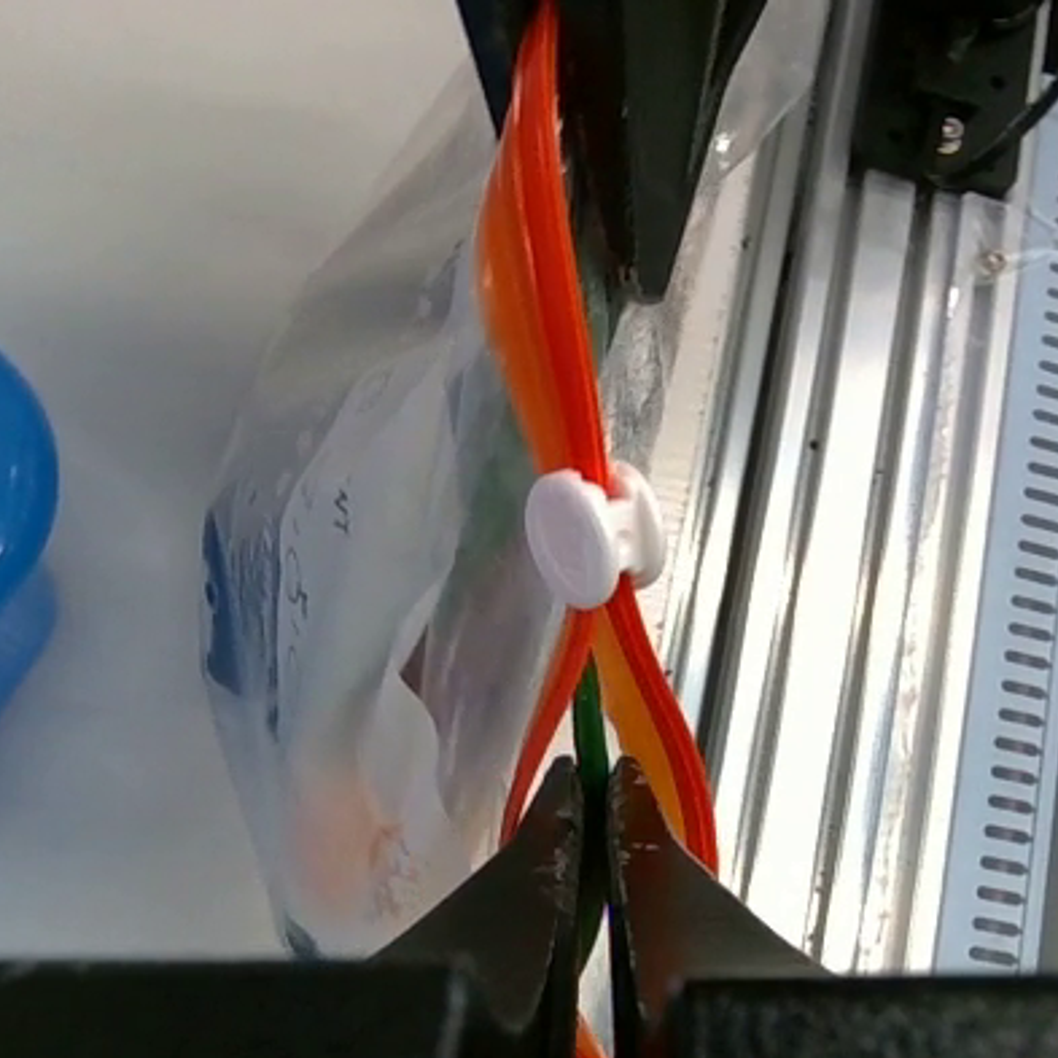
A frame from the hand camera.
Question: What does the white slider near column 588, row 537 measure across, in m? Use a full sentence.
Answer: A grasp on the white slider near column 588, row 537 requires a jaw opening of about 0.015 metres.

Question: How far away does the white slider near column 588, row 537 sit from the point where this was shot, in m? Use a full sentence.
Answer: The distance from the camera to the white slider near column 588, row 537 comes out to 0.112 metres.

